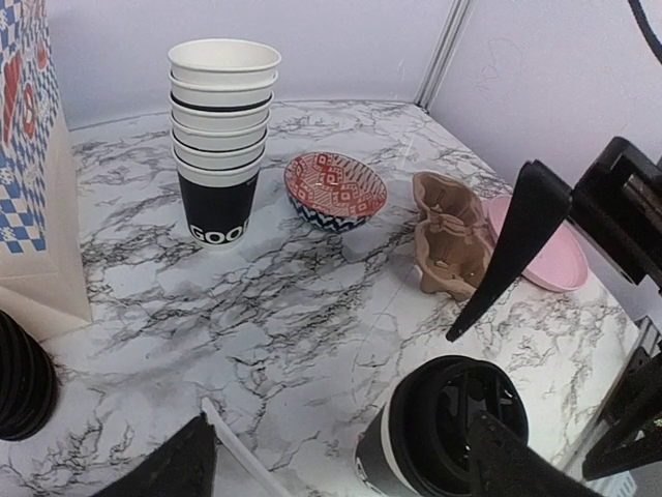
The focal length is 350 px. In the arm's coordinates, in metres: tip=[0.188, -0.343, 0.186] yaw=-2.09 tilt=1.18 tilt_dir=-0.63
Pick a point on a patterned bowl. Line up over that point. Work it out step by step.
Patterned bowl: at (336, 192)
Going straight down, the gripper lands at: (280, 483)
Offset right in the picture ≈ 0.039 m
Offset up in the picture ≈ 0.331 m
Picture right, in the arm's axes = (cos(yaw), sin(yaw)) = (cos(-2.09), sin(-2.09)) = (-0.496, -0.868)
Picture up, in the arm's axes = (-sin(yaw), cos(yaw)) = (0.868, -0.496)
Move = offset right × picture right + offset up × picture up = 0.039 × (-0.496, -0.868) + 0.331 × (0.868, -0.496) = (0.268, -0.198) m
New position = tip + move = (0.188, -0.343) + (0.268, -0.198) = (0.456, -0.541) m
Distance to move = √(0.268² + (-0.198)²) = 0.333 m
Lined up already (within 0.02 m)? 0.333 ≥ 0.02, so no
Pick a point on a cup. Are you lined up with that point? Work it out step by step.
Cup: at (217, 197)
Going straight down, the gripper lands at: (280, 483)
Offset right in the picture ≈ -0.083 m
Offset up in the picture ≈ 0.210 m
Picture right, in the arm's axes = (cos(yaw), sin(yaw)) = (cos(-2.09), sin(-2.09)) = (-0.496, -0.868)
Picture up, in the arm's axes = (-sin(yaw), cos(yaw)) = (0.868, -0.496)
Move = offset right × picture right + offset up × picture up = -0.083 × (-0.496, -0.868) + 0.210 × (0.868, -0.496) = (0.223, -0.032) m
New position = tip + move = (0.188, -0.343) + (0.223, -0.032) = (0.411, -0.375) m
Distance to move = √(0.223² + (-0.032)²) = 0.225 m
Lined up (within 0.02 m)? 0.225 ≥ 0.02, so no
